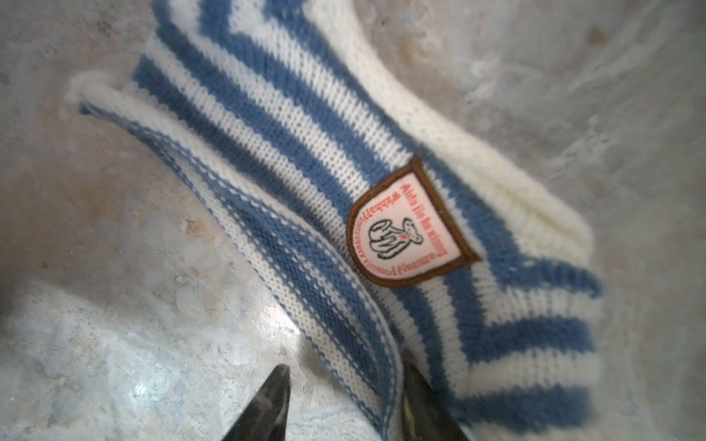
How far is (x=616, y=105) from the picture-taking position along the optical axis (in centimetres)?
7.7

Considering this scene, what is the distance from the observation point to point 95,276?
12.0 cm

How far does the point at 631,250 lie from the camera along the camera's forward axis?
82 millimetres

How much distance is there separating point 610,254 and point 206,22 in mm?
154

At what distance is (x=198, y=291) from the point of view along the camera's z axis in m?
0.111

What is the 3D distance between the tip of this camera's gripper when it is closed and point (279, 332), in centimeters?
3.0

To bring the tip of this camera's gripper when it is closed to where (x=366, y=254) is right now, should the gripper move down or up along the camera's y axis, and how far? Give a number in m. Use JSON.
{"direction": "up", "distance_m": 0.045}

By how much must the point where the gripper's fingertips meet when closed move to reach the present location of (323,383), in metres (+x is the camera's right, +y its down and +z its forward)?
(-0.006, 0.008, 0.012)

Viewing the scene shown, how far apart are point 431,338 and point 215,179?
91 millimetres

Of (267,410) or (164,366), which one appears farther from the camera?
(164,366)

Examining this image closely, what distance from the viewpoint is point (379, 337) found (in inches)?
3.43

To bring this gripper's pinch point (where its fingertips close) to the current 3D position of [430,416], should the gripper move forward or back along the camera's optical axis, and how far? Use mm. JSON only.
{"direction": "back", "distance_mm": 26}

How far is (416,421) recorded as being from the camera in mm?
75

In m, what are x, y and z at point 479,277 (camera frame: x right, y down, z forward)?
(0.045, 0.012, 0.080)

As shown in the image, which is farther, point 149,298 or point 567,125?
point 149,298

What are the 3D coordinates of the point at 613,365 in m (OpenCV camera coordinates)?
(0.096, 0.041, 0.087)

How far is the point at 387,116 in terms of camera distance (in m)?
0.077

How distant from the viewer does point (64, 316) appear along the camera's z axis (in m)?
0.126

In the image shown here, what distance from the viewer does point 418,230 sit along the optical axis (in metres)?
0.078

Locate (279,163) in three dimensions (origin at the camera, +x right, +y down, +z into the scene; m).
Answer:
(-0.022, -0.025, 0.090)

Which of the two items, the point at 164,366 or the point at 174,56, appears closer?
the point at 174,56

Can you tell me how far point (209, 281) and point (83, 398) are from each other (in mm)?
103

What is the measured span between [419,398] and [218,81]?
12.0 centimetres

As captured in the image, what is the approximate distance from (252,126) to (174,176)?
4.4 cm

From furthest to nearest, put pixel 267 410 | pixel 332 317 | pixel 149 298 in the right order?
pixel 149 298 > pixel 332 317 > pixel 267 410

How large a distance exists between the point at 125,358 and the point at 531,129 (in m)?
0.196

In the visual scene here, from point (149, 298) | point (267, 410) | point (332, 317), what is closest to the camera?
point (267, 410)
